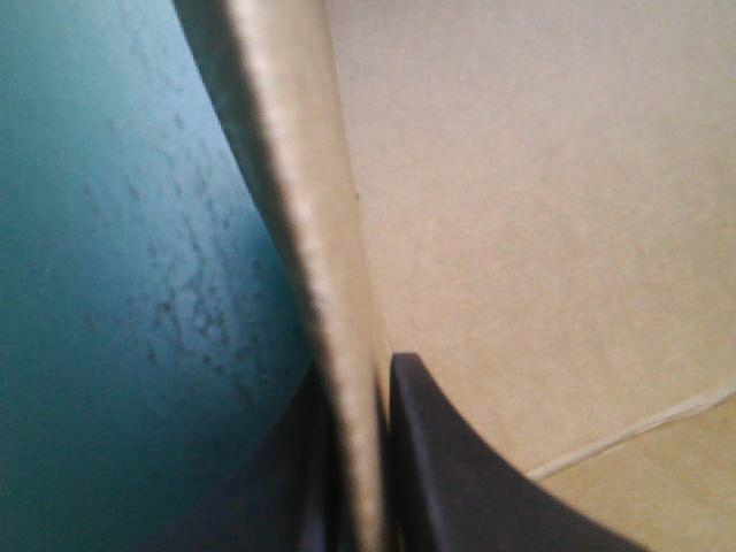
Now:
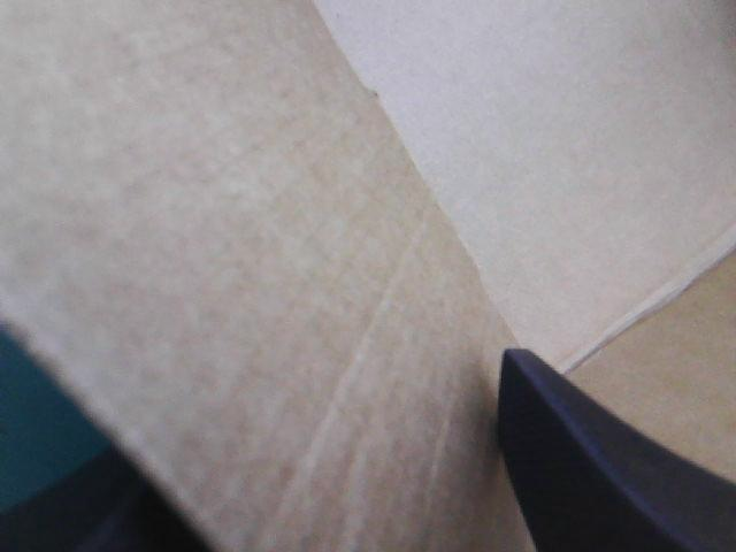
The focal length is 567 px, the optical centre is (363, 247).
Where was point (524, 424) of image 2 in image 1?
on the gripper
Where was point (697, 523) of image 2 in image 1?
on the gripper
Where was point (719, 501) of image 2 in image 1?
on the gripper
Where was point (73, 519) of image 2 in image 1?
on the gripper
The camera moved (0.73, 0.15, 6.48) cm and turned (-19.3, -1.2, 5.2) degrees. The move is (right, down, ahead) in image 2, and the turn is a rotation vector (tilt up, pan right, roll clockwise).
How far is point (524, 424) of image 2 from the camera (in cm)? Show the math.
Same point in image 1: it moves with the camera, so can't triangulate
Depth by eye ≈ 10.3 cm
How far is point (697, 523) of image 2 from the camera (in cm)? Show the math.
Same point in image 1: it moves with the camera, so can't triangulate
Depth by eye ≈ 6.0 cm
